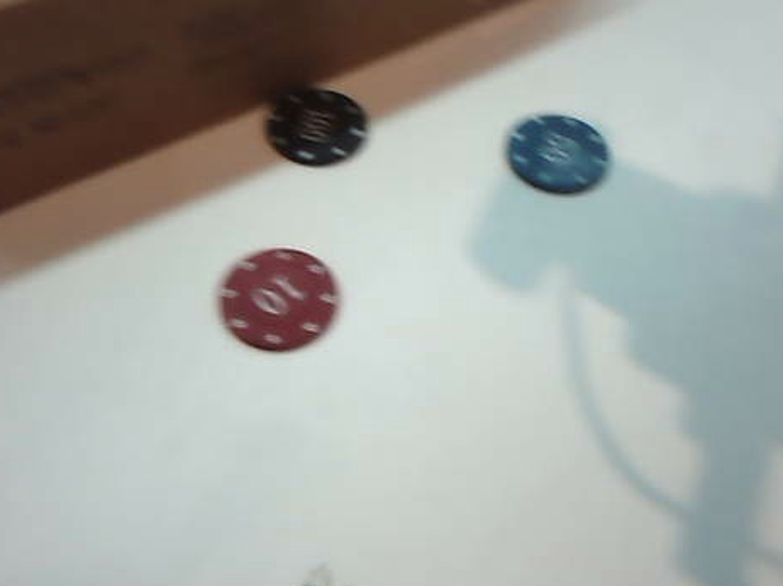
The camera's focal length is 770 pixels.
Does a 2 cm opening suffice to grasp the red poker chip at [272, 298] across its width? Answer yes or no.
no
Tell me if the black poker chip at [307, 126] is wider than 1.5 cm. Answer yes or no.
yes
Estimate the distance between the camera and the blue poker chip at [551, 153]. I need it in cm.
approx. 28.7 cm
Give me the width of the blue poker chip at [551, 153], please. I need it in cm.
approx. 3.8 cm
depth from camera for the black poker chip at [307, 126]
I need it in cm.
approx. 28.9 cm
